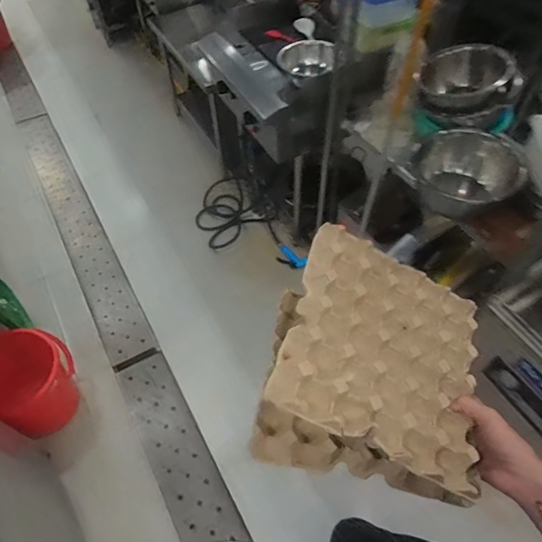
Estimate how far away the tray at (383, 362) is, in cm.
57.3
